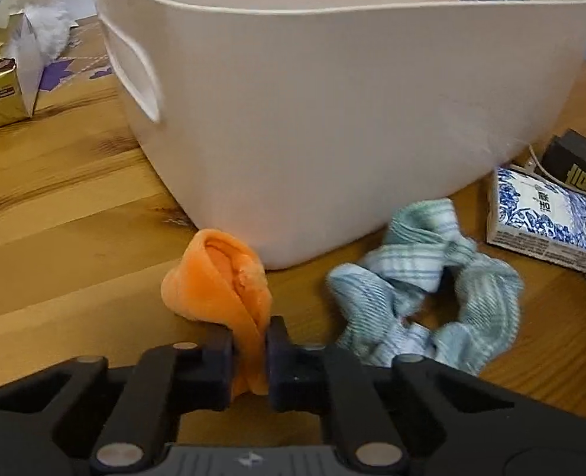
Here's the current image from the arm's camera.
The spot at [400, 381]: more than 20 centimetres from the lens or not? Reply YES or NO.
NO.

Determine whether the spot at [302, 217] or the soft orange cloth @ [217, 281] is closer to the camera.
The soft orange cloth @ [217, 281].

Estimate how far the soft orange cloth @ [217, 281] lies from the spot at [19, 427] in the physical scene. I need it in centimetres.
8.9 centimetres.

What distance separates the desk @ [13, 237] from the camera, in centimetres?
20.3 centimetres.

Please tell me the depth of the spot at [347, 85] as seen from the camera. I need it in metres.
0.125 metres.

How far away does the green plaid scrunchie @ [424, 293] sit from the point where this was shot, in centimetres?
16.2 centimetres.

